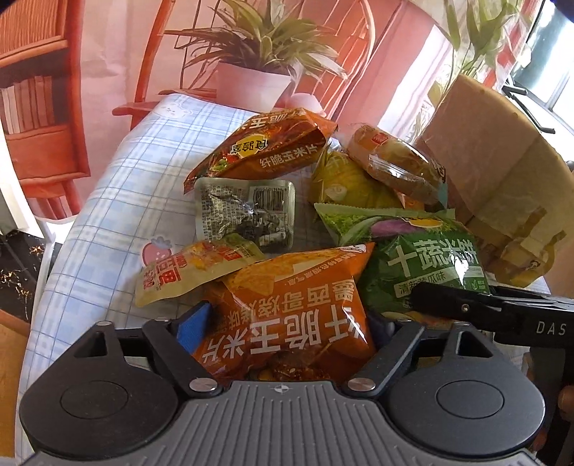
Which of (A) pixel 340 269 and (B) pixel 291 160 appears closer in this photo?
(A) pixel 340 269

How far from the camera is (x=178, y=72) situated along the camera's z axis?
1.203 feet

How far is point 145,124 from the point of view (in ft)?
0.99

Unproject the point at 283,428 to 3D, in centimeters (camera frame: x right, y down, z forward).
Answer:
(0.0, 3.9, 4.6)

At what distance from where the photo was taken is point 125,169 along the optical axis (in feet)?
0.78

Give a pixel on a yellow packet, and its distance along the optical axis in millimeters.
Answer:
(194, 272), 154 millimeters

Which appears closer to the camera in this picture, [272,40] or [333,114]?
[272,40]

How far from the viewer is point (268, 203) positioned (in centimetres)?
22.4

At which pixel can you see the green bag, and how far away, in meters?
[413,258], 0.160 meters

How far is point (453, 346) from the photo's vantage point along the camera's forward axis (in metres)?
0.07

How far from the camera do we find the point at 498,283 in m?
0.33

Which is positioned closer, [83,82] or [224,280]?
[224,280]

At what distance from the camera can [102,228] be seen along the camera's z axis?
0.620 ft

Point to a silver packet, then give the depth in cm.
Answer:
[248,212], 21.5 cm

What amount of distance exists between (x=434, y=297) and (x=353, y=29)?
19.32 inches

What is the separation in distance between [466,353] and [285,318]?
76mm

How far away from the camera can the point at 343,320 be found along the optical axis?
10.6 cm

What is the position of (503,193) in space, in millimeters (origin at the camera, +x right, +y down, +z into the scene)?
(253, -56, 226)

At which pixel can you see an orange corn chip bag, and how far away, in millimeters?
[294,308], 115 millimeters

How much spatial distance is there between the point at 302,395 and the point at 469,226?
316 mm

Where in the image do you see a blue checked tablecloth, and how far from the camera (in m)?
(118, 201), 0.210 m
